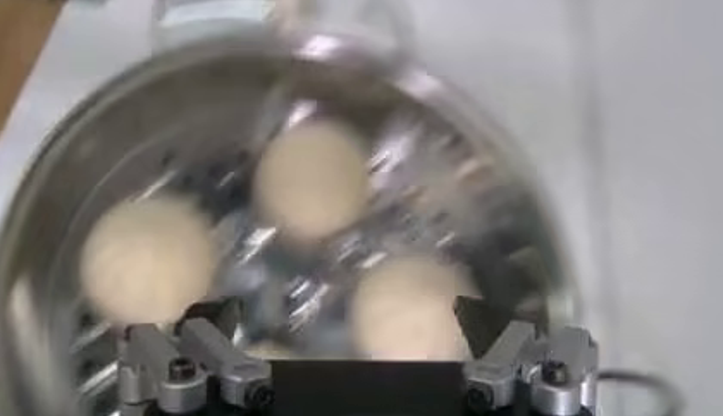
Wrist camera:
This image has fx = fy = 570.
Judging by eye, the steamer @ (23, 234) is 26.8 cm from the camera.
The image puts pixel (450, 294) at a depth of 31.8 cm.
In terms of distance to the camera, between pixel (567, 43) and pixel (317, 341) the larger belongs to pixel (567, 43).
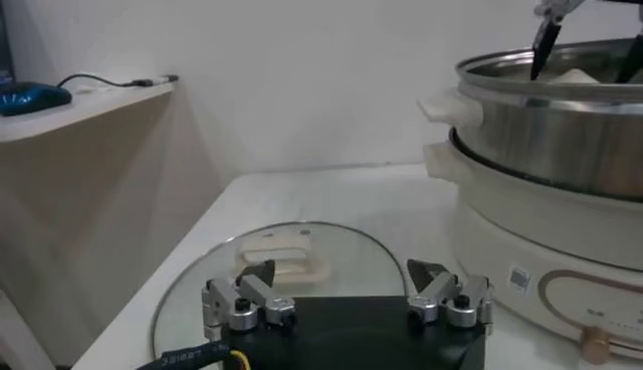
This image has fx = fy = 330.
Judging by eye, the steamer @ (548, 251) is 26.4 cm from the camera.
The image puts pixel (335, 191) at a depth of 60.6 cm.
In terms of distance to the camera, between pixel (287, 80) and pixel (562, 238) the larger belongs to pixel (287, 80).
